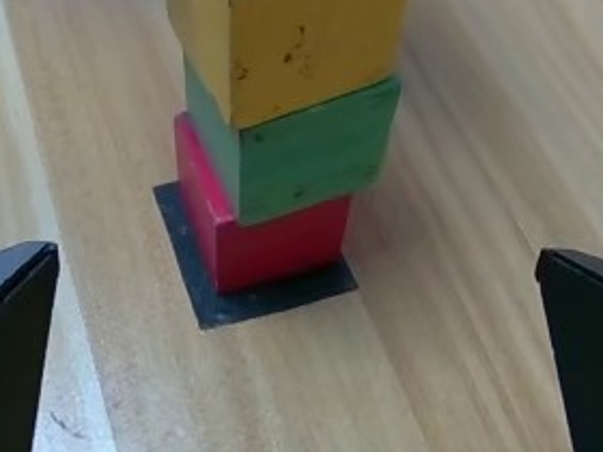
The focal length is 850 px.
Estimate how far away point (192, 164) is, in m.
0.23
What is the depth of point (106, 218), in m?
0.27
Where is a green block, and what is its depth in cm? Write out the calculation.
Location: (317, 153)
Edge pixels: (203, 143), (383, 154)
Apparent span = √((383 - 203)² + (154 - 143)²) = 180 px
Physical span ≈ 4.6 cm
Distance from the camera = focal length × physical span / apparent span = 850 × 4.6 / 180 = 21.7 cm
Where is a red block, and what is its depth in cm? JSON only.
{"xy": [293, 244], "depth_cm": 24.4}
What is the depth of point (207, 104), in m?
0.21
